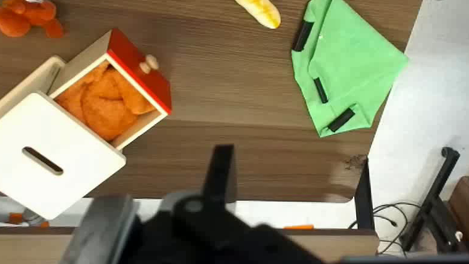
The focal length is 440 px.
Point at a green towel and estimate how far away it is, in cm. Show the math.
Pixel: (347, 57)
Endpoints: (305, 102), (372, 28)
Apparent size = √((372 − 305)² + (102 − 28)²) = 100 px
Real size ≈ 15.6 cm
Distance = focal length × real size ÷ apparent size = 440 × 15.6 ÷ 100 = 68.6 cm
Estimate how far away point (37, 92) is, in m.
0.528
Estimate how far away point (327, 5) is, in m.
0.637
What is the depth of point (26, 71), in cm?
63.0
